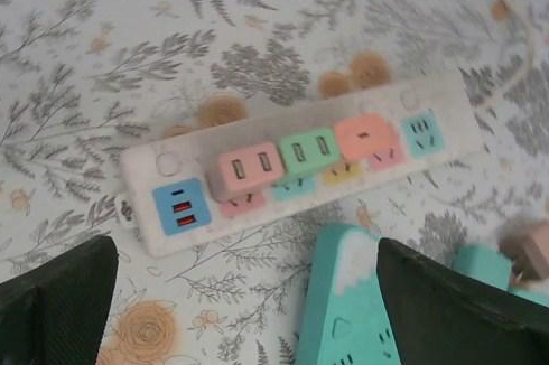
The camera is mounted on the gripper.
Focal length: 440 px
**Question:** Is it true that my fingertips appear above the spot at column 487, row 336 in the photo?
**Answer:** yes

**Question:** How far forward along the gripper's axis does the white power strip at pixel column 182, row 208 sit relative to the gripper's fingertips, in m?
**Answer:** 0.104 m

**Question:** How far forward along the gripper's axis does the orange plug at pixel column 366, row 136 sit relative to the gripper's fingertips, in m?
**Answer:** 0.142 m

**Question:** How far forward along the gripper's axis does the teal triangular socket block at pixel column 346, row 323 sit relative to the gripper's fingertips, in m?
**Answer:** 0.047 m

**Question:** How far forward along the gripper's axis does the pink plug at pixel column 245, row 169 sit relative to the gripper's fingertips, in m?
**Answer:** 0.103 m

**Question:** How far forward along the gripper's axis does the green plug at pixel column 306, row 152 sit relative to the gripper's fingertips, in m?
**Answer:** 0.121 m

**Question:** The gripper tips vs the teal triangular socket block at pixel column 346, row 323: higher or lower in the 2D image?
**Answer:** higher

